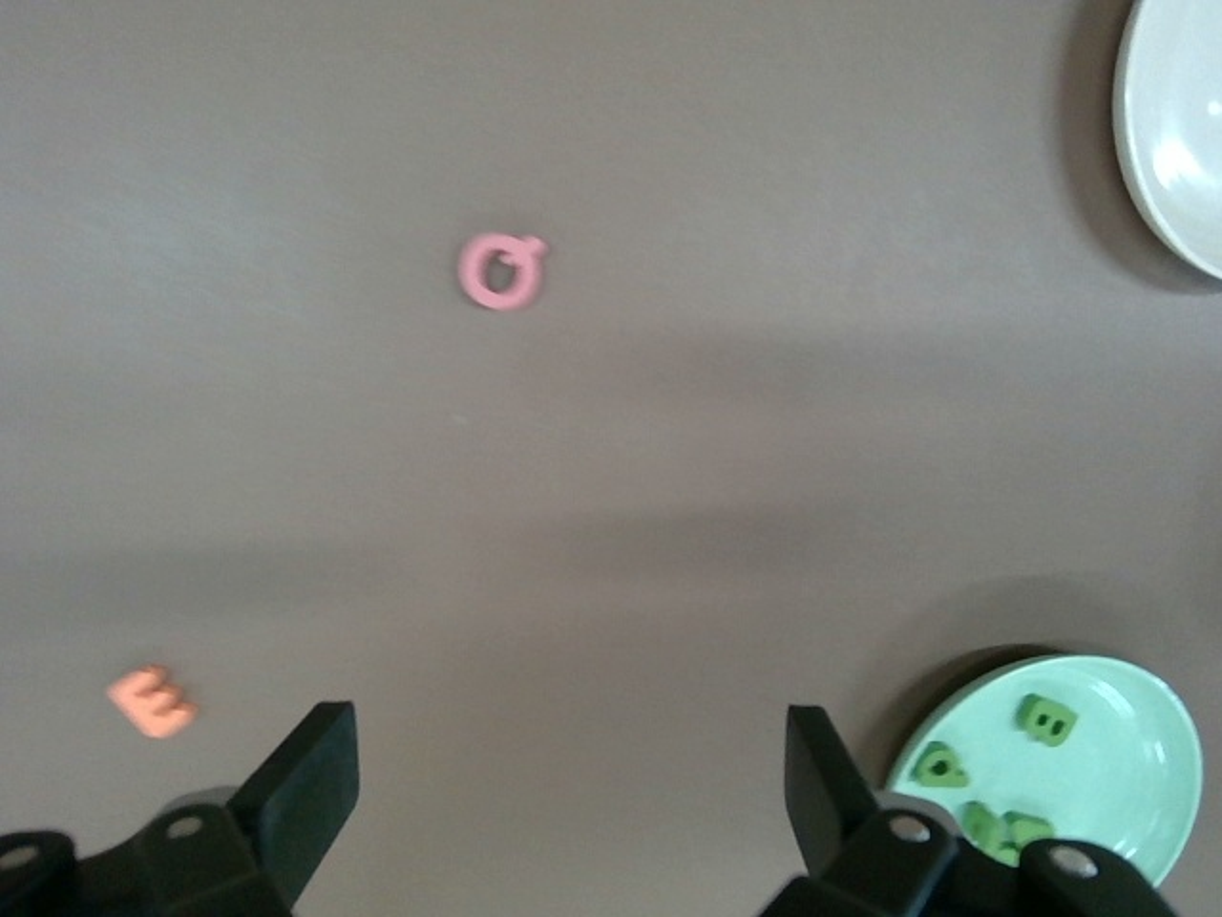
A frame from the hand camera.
real length of the orange letter (cm)?
3.7
Quick one: depth of the orange letter (cm)?
34.5
